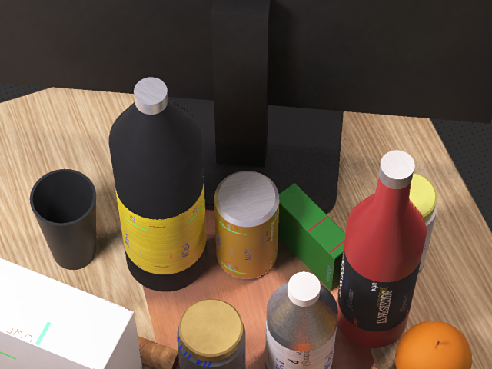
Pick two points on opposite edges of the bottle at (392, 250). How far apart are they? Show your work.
Physical size ≈ 7.4 cm
Edges: (344, 241), (421, 256)
Apparent size = √((421 - 344)² + (256 - 241)²) = 78 px
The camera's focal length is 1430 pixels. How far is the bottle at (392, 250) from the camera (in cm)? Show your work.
Depth = focal length × physical size / apparent size = 1430 × 7.4 / 78 = 135.7 cm
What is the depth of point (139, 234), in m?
1.43
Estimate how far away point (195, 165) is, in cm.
135.1
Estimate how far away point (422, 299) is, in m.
1.52
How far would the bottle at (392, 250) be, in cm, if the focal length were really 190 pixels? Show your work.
Depth = focal length × physical size / apparent size = 190 × 7.4 / 78 = 18.0 cm
